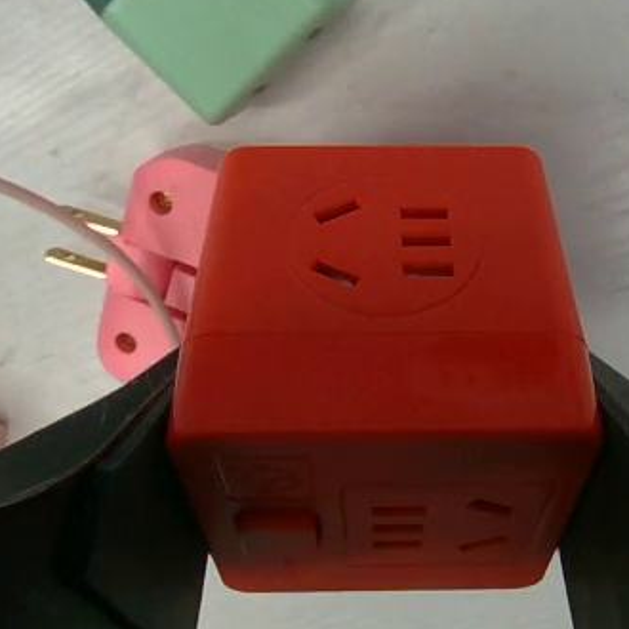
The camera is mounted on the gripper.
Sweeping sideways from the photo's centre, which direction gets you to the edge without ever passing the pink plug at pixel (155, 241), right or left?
right
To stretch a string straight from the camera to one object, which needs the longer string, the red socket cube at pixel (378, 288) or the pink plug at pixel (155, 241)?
the pink plug
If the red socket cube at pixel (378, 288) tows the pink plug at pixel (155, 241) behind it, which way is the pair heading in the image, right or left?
right
